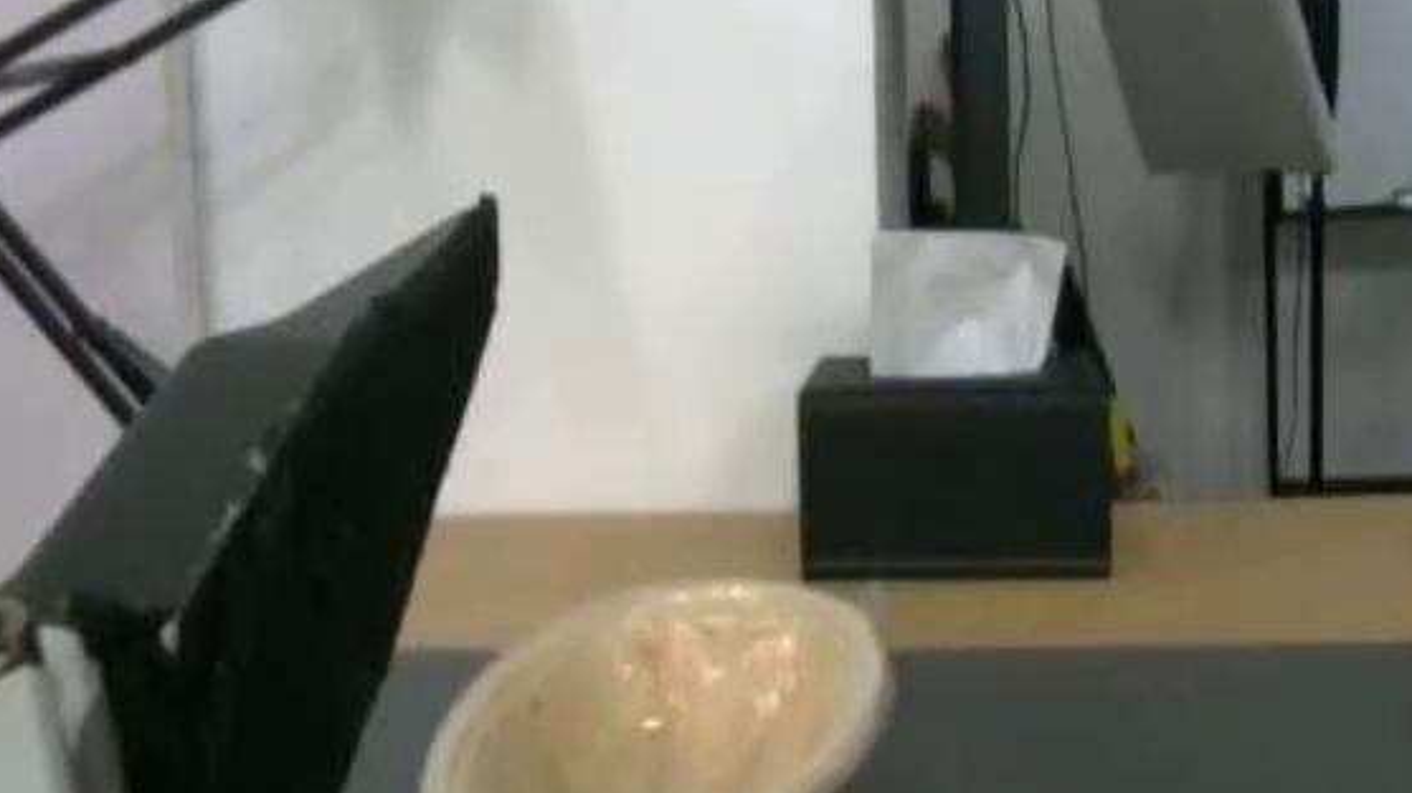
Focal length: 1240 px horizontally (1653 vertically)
Give the true size of the black tissue box along its longest axis. about 0.196 metres
How far from the camera would you say the beige shallow bowl is? about 0.488 metres
How far from the camera would you say the black tissue box is? about 0.781 metres
Roughly how far is the beige shallow bowl at (x=624, y=779) from the black tissue box at (x=929, y=475) in the actual scene? about 0.328 metres
